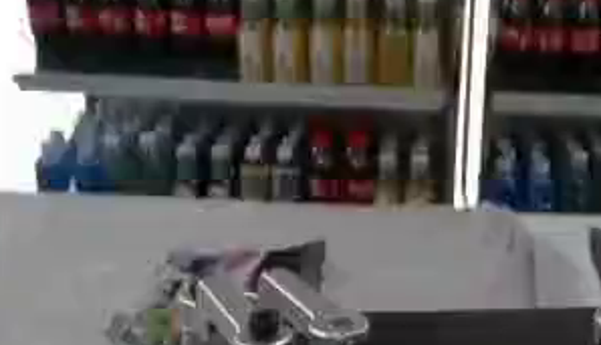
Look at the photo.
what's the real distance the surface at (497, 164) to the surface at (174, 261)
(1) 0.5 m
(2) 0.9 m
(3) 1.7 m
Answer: 2
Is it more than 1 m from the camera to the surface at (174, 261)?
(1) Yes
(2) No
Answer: 2
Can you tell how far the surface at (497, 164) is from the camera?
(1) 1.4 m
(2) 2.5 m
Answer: 1
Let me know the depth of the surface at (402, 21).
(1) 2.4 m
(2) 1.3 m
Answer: 2
